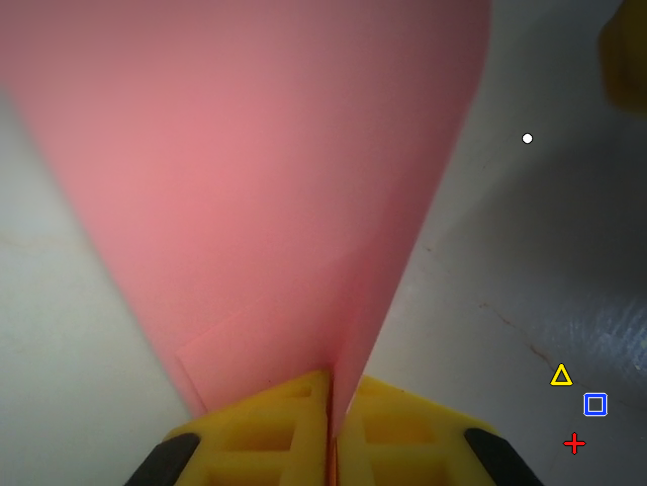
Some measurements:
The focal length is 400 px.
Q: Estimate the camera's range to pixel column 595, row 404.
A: 13.2 cm
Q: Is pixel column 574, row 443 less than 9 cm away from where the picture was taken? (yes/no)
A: no
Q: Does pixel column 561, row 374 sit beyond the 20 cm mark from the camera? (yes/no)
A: no
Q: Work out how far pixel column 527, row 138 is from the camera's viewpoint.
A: 12.5 cm
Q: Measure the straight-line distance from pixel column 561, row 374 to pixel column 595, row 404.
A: 2.0 cm
